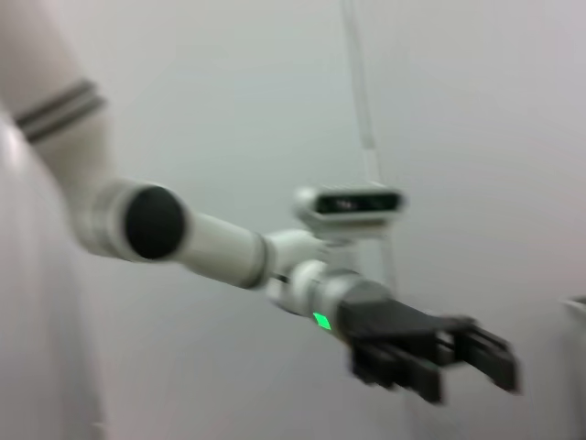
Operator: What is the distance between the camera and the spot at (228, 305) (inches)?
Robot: 25.0in
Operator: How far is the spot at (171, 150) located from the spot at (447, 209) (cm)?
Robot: 33.4cm
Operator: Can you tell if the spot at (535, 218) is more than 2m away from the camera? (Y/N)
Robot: N
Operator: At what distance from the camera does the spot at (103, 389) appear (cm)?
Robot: 63.2cm
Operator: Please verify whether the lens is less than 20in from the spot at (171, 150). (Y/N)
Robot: N
